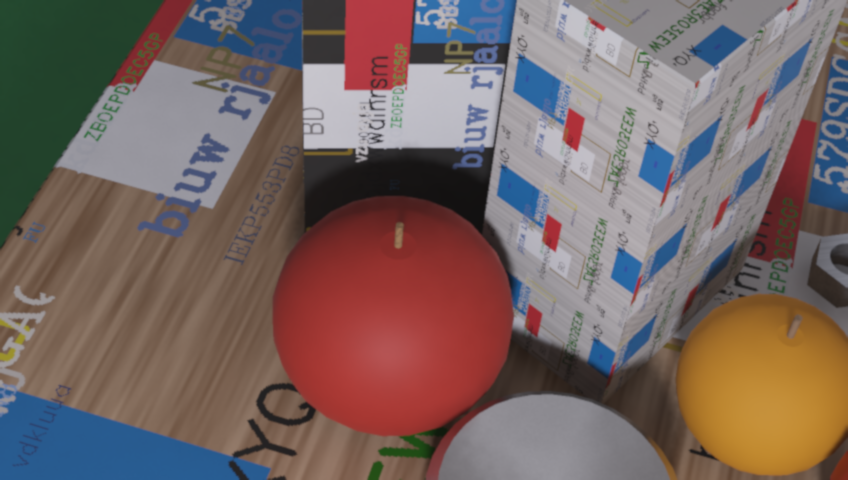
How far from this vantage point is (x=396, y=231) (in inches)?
17.31

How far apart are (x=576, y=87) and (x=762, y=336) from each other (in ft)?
0.369

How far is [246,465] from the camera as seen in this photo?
1.571ft

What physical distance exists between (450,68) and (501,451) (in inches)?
5.13

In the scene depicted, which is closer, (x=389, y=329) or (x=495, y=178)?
(x=389, y=329)

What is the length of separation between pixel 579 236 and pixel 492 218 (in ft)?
0.136

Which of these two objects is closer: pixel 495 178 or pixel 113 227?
pixel 495 178

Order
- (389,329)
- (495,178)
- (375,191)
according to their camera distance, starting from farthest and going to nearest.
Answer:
(375,191), (495,178), (389,329)

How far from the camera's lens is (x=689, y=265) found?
48.2 cm

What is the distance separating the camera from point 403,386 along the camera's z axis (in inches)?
17.33

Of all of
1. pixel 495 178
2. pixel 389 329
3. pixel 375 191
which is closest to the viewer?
pixel 389 329

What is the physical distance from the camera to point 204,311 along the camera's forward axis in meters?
0.520

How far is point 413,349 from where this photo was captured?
1.431ft

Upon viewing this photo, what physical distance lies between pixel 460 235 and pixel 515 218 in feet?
0.083

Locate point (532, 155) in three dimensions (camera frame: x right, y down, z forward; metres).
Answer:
(0.035, -0.028, 0.446)

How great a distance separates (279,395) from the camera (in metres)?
0.498

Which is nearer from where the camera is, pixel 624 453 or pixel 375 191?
pixel 624 453

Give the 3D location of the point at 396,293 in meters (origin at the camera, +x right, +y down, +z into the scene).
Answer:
(-0.009, 0.017, 0.437)

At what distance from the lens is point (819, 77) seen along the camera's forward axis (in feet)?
2.049

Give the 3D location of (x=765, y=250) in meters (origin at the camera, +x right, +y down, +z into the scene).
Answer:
(0.139, 0.004, 0.557)

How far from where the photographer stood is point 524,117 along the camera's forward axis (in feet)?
1.435

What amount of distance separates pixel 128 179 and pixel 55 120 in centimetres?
89.2

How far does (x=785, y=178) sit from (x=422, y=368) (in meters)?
0.222
